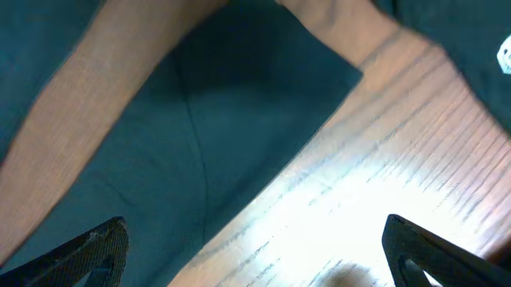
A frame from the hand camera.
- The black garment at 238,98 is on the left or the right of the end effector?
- Left
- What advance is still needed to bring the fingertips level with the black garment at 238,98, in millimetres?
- 126 millimetres
